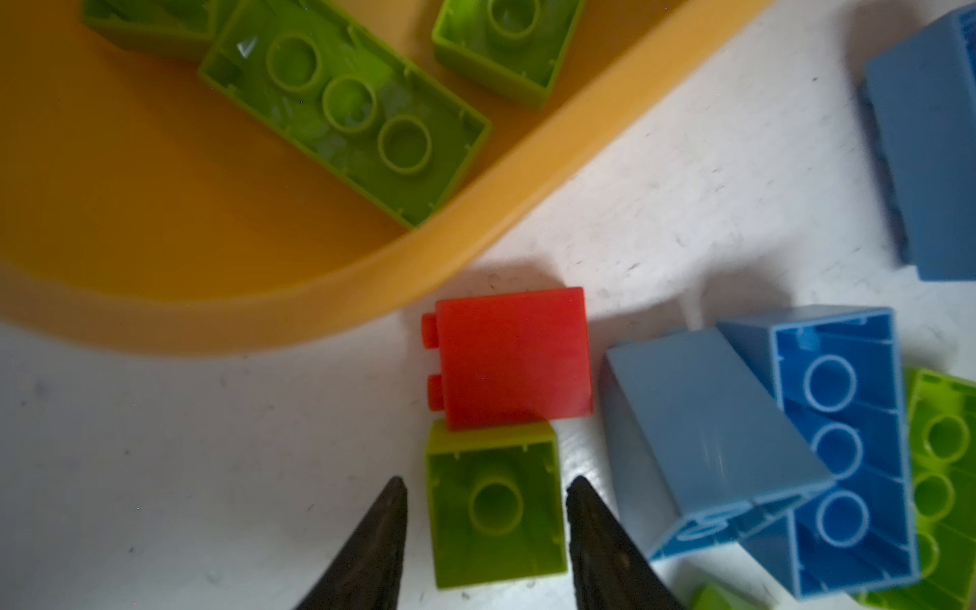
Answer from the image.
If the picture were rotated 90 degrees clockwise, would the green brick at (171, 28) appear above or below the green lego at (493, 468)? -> above
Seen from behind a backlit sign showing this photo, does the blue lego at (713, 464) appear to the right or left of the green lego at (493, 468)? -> left
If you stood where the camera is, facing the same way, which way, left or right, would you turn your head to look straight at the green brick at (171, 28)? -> left
